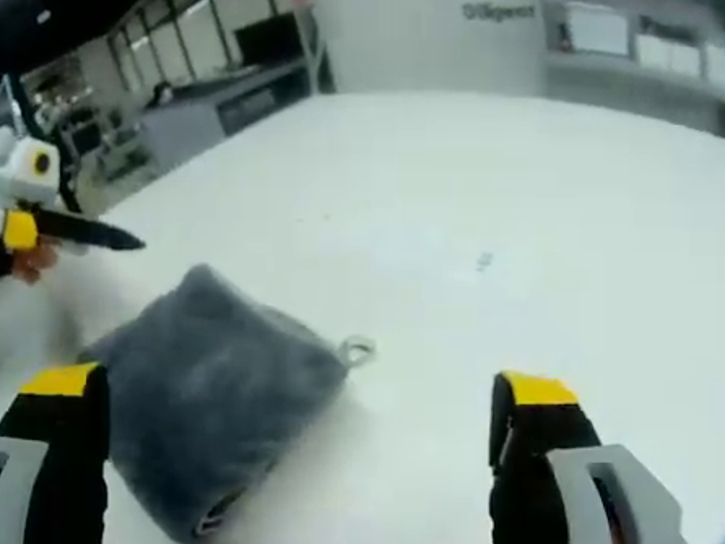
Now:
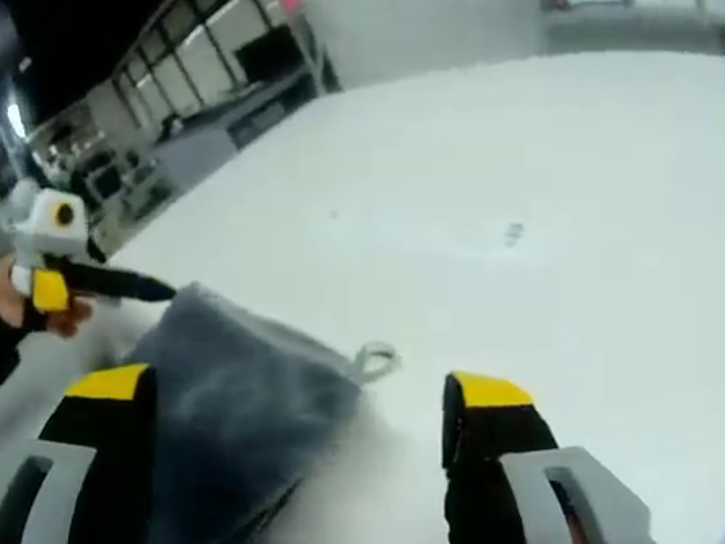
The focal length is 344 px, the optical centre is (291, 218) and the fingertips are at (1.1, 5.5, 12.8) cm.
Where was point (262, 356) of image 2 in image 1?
[265, 337]
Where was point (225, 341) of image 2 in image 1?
[233, 321]
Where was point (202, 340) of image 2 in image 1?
[210, 317]
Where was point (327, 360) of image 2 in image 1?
[323, 346]
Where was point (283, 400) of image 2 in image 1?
[288, 377]
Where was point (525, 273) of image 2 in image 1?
[499, 293]
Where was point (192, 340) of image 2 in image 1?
[202, 316]
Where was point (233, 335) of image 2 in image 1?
[241, 316]
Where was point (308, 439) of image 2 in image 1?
[305, 413]
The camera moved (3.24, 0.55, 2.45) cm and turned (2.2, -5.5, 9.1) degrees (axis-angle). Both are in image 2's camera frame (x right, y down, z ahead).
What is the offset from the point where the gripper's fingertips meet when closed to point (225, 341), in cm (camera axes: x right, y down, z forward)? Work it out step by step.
In image 1: (233, 321)
Lens distortion: small
With the camera's turn undone = (233, 321) rotated by (-2.2, 5.5, -9.1) degrees = (284, 340)
Parallax in x = 284 - 225 = 59 px
Pixels from centre = 284 - 291 = -7 px
Depth = (focal length × move right - pixels from centre × move ahead) / parallax = (344 × 3.24 - (-7) × 2.45) / 59 = (1114.56 - (-17.15)) / 59 = 1131.71 / 59 = 19.2 cm
Right of the camera ≈ -3.9 cm
Down from the camera ≈ 7.3 cm
From the fingertips = (right, down, depth) - fingertips = (-3.9, 7.3, 19.2) - (1.1, 5.5, 12.8) = (-5.0, 1.8, 6.4) cm
Is that point where the fingertips would close? no
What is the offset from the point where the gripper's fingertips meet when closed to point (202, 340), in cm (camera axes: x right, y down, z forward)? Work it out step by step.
In image 1: (210, 317)
Lens distortion: small
With the camera's turn undone = (210, 317) rotated by (-2.2, 5.5, -9.1) degrees = (261, 339)
Parallax in x = 261 - 202 = 59 px
Pixels from centre = 261 - 291 = -30 px
Depth = (focal length × move right - pixels from centre × move ahead) / parallax = (344 × 3.24 - (-30) × 2.45) / 59 = (1114.56 - (-73.5)) / 59 = 1188.06 / 59 = 20.1 cm
Right of the camera ≈ -5.6 cm
Down from the camera ≈ 7.6 cm
From the fingertips = (right, down, depth) - fingertips = (-5.6, 7.6, 20.1) - (1.1, 5.5, 12.8) = (-6.7, 2.1, 7.3) cm
Is that point where the fingertips would close? no
